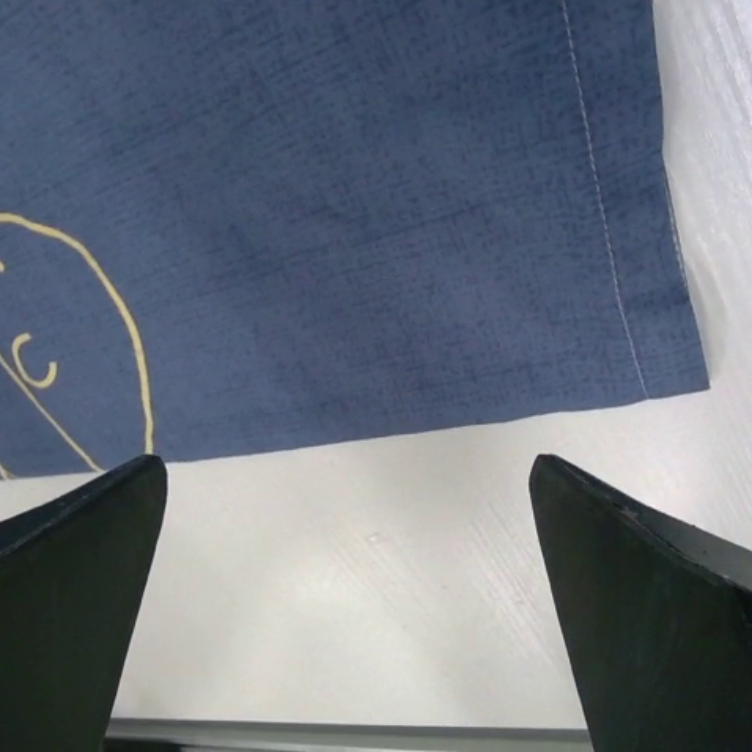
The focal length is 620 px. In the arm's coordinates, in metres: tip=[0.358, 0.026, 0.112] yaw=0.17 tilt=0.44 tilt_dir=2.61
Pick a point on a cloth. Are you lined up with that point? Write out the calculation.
Cloth: pixel (178, 228)
Where the gripper would land: (438, 299)
Gap right in the picture ≈ -0.104 m
Gap up in the picture ≈ 0.014 m
Picture right, in the arm's axes = (cos(yaw), sin(yaw)) = (cos(0.17), sin(0.17)) = (0.986, 0.169)
Picture up, in the arm's axes = (-sin(yaw), cos(yaw)) = (-0.169, 0.986)
Move = gap right × picture right + gap up × picture up = -0.104 × (0.986, 0.169) + 0.014 × (-0.169, 0.986) = (-0.105, -0.004) m
Goal = tip + move = (0.358, 0.026) + (-0.105, -0.004) = (0.253, 0.022) m
Length of the move = √((-0.105)² + (-0.004)²) = 0.105 m
Lined up (within 0.02 m)? 0.105 ≥ 0.02, so no
